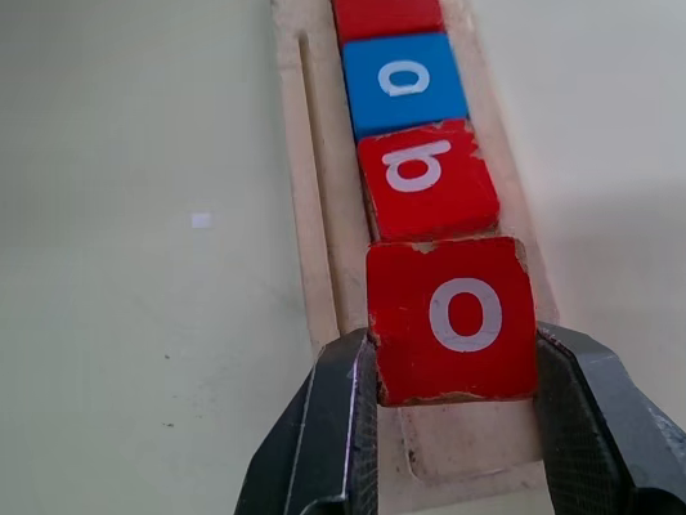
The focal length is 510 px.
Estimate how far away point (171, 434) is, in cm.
12.0
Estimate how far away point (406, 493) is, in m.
0.11
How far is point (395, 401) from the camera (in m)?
0.09
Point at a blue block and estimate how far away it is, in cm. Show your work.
Position in the image: (402, 77)
Edge pixels: (347, 92), (456, 69)
Span in the image = √((456 - 347)² + (92 - 69)²) = 111 px
Actual span ≈ 3.2 cm
Depth = focal length · actual span / span in the image = 510 · 3.2 / 111 = 14.7 cm
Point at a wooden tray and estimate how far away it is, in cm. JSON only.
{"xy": [461, 451], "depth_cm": 11.1}
